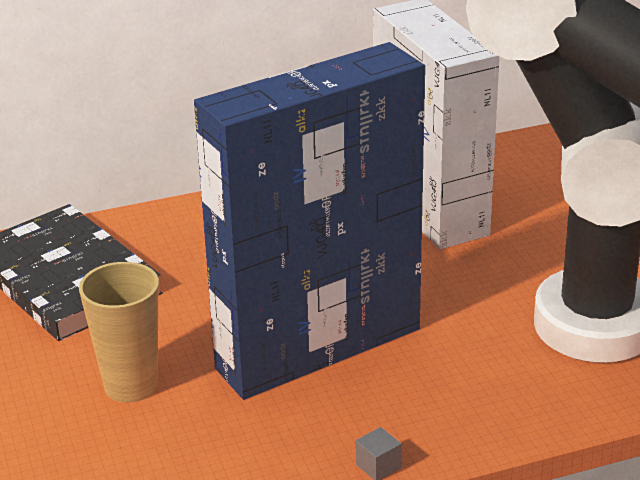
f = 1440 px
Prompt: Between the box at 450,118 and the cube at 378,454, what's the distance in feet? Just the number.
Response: 1.2

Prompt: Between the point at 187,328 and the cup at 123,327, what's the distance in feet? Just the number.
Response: 0.5

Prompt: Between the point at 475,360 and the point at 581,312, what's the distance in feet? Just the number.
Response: 0.3

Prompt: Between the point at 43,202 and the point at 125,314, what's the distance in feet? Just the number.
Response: 1.7

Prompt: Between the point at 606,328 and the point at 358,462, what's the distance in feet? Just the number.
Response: 0.9

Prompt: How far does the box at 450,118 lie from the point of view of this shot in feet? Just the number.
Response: 4.6

